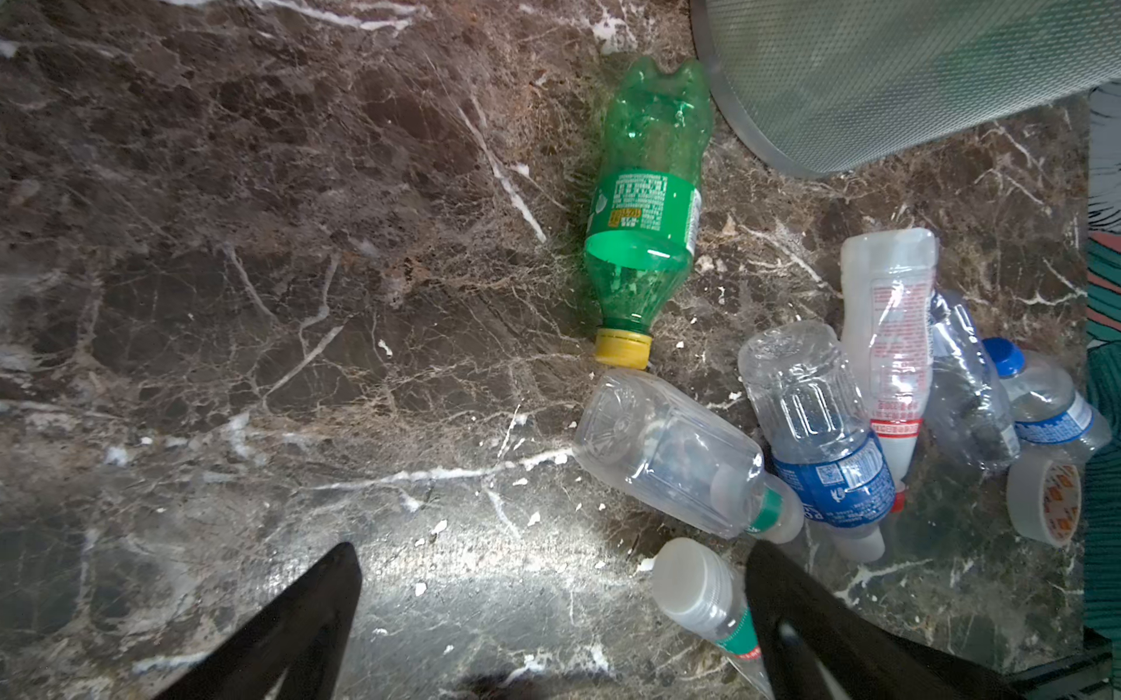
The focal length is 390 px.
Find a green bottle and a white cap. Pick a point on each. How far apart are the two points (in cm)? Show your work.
Green bottle: pixel (644, 222), depth ≈ 19.9 cm
White cap: pixel (695, 579), depth ≈ 21.4 cm
Difference in the image plane ≈ 18.1 cm
Depth difference = 21.4 - 19.9 = 1.5 cm
Straight-line distance = √(difference in the image plane² + depth difference²) = √(18.1² + 1.5²) = 18.2 cm
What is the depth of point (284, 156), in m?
0.20
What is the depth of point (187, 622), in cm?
17.7
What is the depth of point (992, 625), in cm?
40.5
